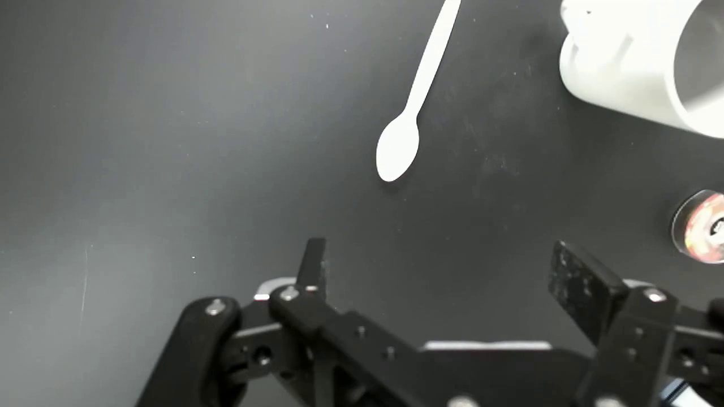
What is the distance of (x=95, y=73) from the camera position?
318mm

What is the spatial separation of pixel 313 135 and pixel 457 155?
12.1 centimetres

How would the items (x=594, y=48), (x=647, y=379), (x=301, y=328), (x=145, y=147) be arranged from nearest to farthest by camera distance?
(x=647, y=379), (x=301, y=328), (x=594, y=48), (x=145, y=147)

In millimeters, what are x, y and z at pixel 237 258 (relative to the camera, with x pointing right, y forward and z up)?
(-114, 373, -47)

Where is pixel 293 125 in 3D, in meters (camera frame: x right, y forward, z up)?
(-0.057, 0.335, 0.065)

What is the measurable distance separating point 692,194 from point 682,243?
0.045 metres

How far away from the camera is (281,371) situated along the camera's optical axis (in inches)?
4.56

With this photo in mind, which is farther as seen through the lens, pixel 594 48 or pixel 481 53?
pixel 481 53

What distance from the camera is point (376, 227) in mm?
368

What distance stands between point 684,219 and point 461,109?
0.225 meters

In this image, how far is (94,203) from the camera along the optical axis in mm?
352

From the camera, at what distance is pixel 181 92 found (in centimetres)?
32.5

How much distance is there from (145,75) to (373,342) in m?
0.315

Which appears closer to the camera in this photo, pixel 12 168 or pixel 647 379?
pixel 647 379

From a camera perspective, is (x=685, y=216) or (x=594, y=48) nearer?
(x=594, y=48)

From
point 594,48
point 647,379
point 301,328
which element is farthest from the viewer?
point 594,48

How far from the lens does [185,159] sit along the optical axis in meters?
0.342

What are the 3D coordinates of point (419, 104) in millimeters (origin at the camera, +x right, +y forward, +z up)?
(44, 330, 81)

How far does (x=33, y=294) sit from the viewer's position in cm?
37.8

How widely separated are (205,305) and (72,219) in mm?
327

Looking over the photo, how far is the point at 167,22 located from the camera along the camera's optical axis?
0.309 m

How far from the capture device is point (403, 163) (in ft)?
1.115

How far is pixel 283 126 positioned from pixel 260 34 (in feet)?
0.229
